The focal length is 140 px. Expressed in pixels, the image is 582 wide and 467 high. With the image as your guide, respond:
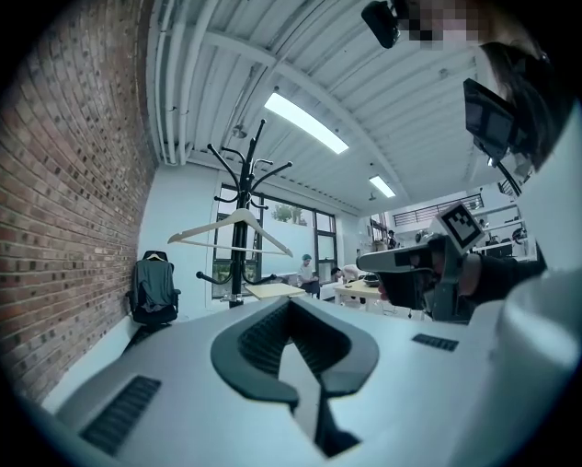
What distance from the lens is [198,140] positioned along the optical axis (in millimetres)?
1672

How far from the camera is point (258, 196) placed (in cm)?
287.4

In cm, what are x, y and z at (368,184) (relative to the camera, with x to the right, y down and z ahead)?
(191.1, -120.3, 307.8)

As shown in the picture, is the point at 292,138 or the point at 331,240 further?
the point at 331,240

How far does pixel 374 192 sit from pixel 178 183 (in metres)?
4.42

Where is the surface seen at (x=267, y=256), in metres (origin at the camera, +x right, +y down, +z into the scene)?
(-0.490, 0.473, 2.792)

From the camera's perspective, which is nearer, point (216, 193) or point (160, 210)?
point (160, 210)

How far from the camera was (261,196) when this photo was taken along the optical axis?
289.9cm

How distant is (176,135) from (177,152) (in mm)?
258

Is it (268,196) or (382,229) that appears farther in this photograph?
(382,229)

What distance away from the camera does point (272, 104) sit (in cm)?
101.8

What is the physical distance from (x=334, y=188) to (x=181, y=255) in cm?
349.7

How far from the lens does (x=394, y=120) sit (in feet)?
4.33

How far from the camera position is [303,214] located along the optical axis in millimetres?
3625

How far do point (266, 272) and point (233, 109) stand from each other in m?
2.74

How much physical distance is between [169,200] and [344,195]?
3951 mm

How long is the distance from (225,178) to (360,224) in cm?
423.4

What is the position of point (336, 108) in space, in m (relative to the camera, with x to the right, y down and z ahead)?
(0.502, -1.380, 1.182)

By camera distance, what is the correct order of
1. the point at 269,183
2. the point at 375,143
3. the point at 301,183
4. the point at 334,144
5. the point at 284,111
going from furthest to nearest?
the point at 301,183 > the point at 269,183 > the point at 375,143 > the point at 334,144 > the point at 284,111

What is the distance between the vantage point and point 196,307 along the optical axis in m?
1.70

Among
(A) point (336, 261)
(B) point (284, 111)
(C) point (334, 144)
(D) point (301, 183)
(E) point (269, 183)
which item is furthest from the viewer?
(A) point (336, 261)

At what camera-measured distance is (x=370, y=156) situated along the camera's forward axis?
2.11 meters

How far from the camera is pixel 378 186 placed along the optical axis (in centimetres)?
254.0
